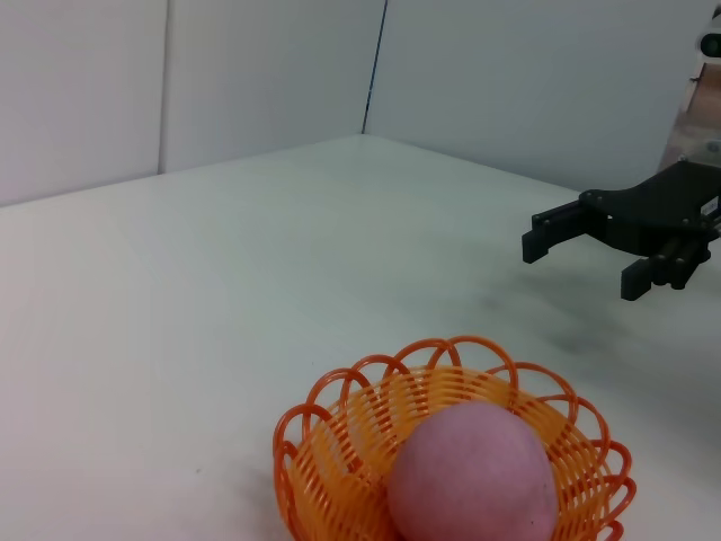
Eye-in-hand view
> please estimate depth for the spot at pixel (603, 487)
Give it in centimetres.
28.0 centimetres
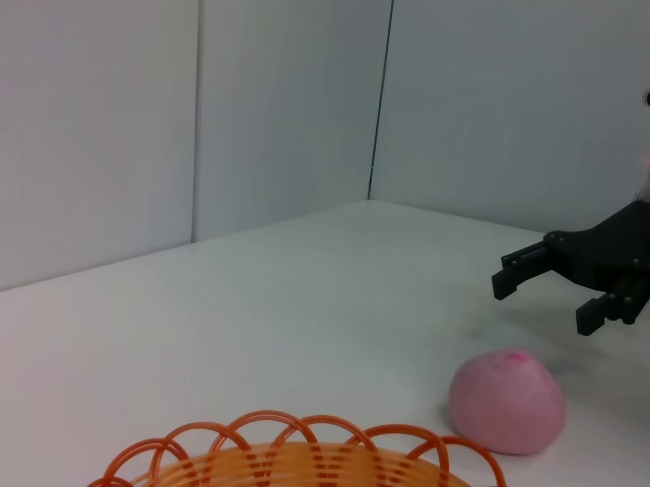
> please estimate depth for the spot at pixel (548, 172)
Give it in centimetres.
83.0 centimetres
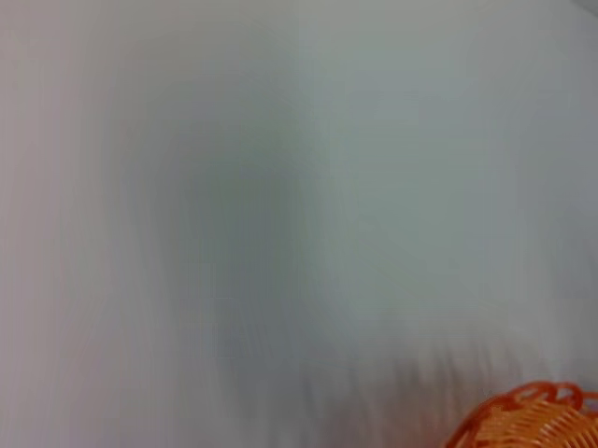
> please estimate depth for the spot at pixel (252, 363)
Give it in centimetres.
21.0 centimetres
